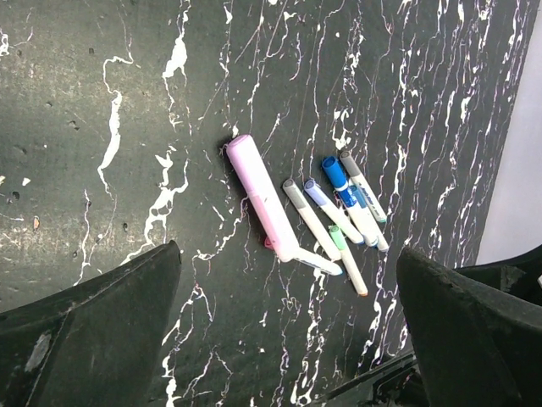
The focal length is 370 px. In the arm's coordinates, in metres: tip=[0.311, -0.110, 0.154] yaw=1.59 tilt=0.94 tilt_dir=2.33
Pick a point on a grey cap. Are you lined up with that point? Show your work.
Grey cap: pixel (345, 157)
Going straight down, the gripper lands at: (138, 191)
Offset right in the picture ≈ 0.212 m
Offset up in the picture ≈ -0.001 m
Picture right, in the arm's axes = (cos(yaw), sin(yaw)) = (cos(1.59), sin(1.59)) = (-0.019, 1.000)
Picture up, in the arm's axes = (-sin(yaw), cos(yaw)) = (-1.000, -0.019)
Move = offset right * picture right + offset up * picture up = 0.212 * (-0.019, 1.000) + (-0.001) * (-1.000, -0.019) = (-0.003, 0.212) m
New position = tip + move = (0.311, -0.110) + (-0.003, 0.212) = (0.308, 0.102) m
Length of the move = sqrt((-0.003)^2 + 0.212^2) = 0.212 m
Lined up (within 0.02 m)? 0.212 >= 0.02, so no
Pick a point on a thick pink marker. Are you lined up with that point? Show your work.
Thick pink marker: pixel (243, 153)
Going straight down, the gripper lands at: (138, 191)
Offset right in the picture ≈ 0.074 m
Offset up in the picture ≈ 0.020 m
Picture right, in the arm's axes = (cos(yaw), sin(yaw)) = (cos(1.59), sin(1.59)) = (-0.019, 1.000)
Picture up, in the arm's axes = (-sin(yaw), cos(yaw)) = (-1.000, -0.019)
Move = offset right * picture right + offset up * picture up = 0.074 * (-0.019, 1.000) + 0.020 * (-1.000, -0.019) = (-0.021, 0.074) m
New position = tip + move = (0.311, -0.110) + (-0.021, 0.074) = (0.290, -0.036) m
Length of the move = sqrt((-0.021)^2 + 0.074^2) = 0.077 m
Lined up (within 0.02 m)? 0.077 >= 0.02, so no
